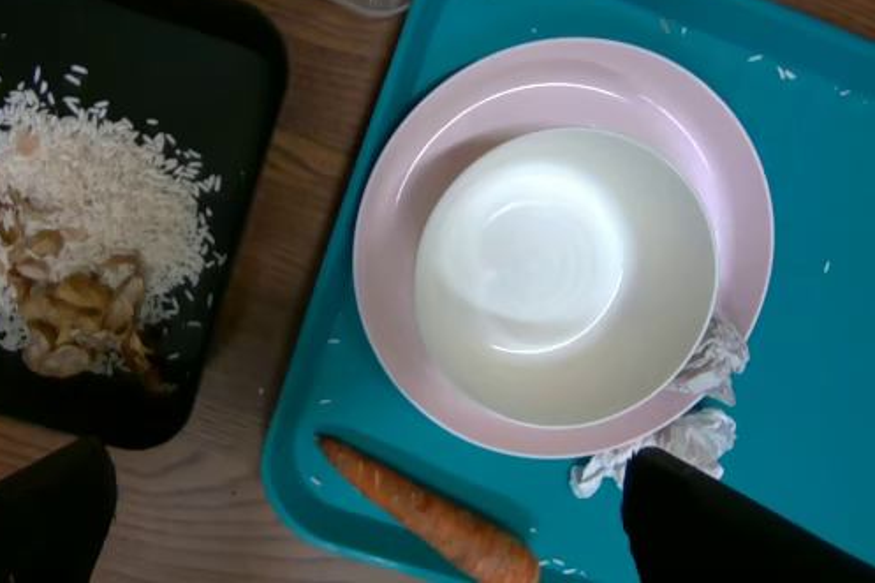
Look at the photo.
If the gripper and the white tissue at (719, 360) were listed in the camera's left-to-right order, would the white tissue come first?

no

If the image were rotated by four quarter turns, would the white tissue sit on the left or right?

right

